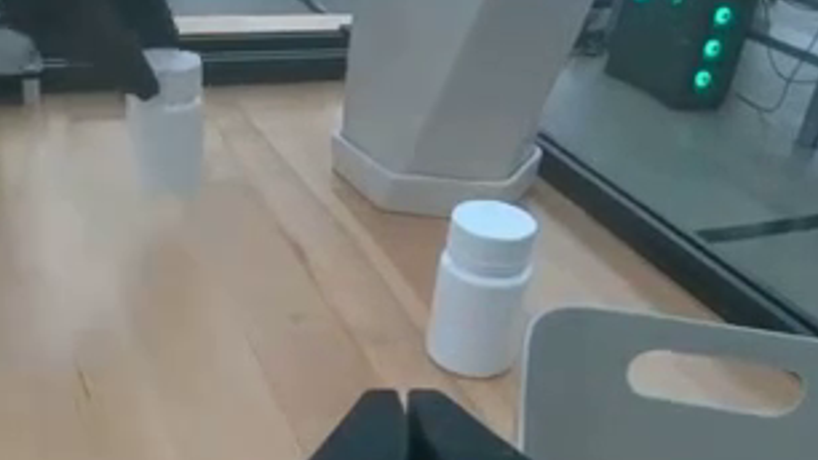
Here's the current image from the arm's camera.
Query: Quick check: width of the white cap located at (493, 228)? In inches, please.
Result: 1.4 in, roughly.
